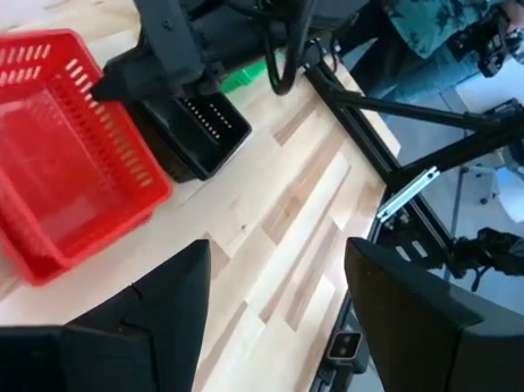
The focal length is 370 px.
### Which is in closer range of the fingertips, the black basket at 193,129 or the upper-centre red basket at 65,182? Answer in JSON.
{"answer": "upper-centre red basket"}

